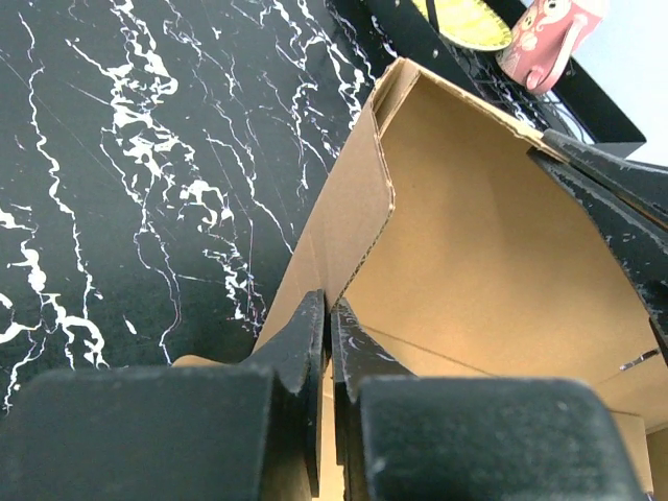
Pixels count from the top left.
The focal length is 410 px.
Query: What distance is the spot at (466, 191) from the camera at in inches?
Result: approx. 8.7 in
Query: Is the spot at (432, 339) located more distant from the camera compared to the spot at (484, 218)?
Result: yes
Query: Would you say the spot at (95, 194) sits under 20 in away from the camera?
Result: yes
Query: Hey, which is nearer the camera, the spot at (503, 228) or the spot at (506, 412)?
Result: the spot at (506, 412)
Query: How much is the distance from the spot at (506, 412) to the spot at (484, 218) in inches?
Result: approx. 8.4 in
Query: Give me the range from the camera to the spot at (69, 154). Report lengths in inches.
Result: approx. 11.2 in
